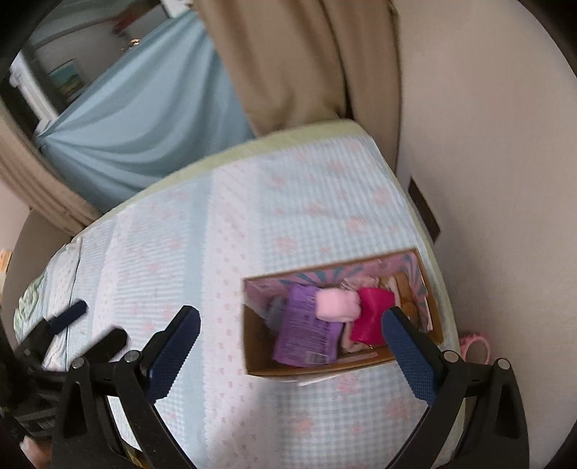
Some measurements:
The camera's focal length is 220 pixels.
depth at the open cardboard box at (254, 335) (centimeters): 36
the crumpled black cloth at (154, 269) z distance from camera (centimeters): not in view
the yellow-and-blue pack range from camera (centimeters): no yellow-and-blue pack in this image
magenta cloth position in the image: (373, 315)
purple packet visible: yes
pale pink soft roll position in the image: (337, 305)
